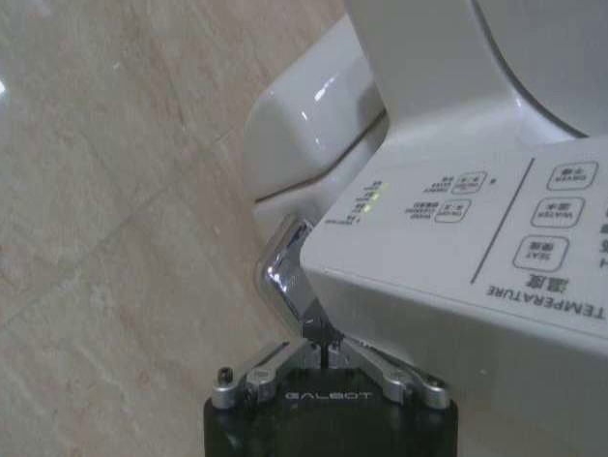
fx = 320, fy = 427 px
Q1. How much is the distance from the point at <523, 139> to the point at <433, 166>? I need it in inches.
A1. 1.5 inches.

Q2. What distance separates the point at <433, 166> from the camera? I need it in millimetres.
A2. 157 millimetres.

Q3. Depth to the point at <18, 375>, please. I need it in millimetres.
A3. 398 millimetres.

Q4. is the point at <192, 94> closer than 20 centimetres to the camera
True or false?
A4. False.

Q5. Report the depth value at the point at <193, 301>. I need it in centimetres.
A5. 49.1 centimetres.

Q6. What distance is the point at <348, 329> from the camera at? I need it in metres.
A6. 0.158 metres.

